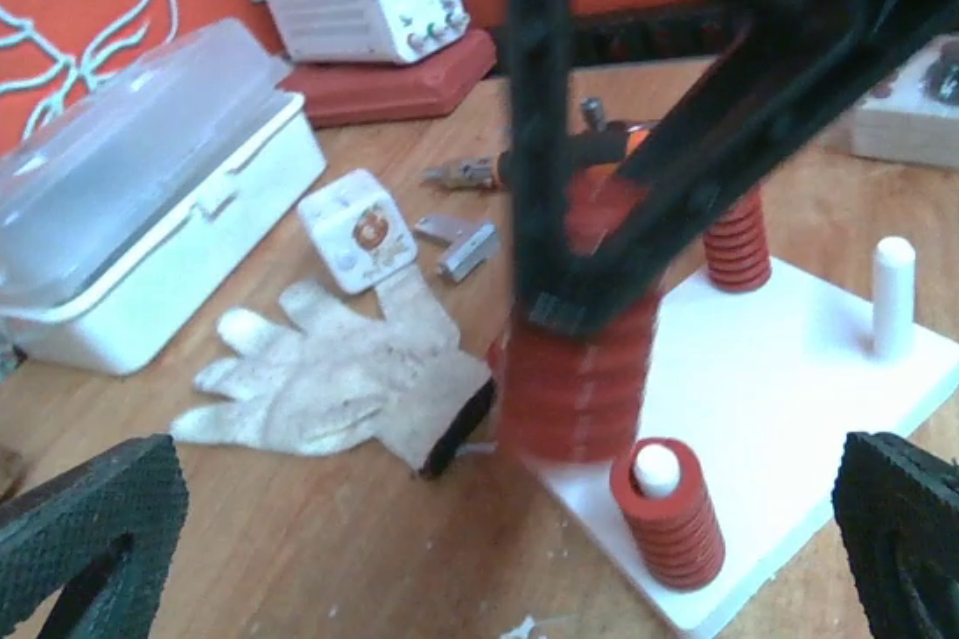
Give me the side offset to the bare white peg, measured from the fingertips.
Options: right: 143 mm | left: 143 mm
right: 143 mm
how far to strafe and how far to raise or lower to aim at the small red spring at pixel (x=666, y=508)
Options: left: 48 mm, up: 94 mm | left: 48 mm, down: 94 mm | right: 48 mm, down: 94 mm | right: 48 mm, up: 94 mm
right: 48 mm, down: 94 mm
How far is the large spring at pixel (x=582, y=385) from me, looking through this camera?
Options: 121 mm | 189 mm | 296 mm | 463 mm
121 mm
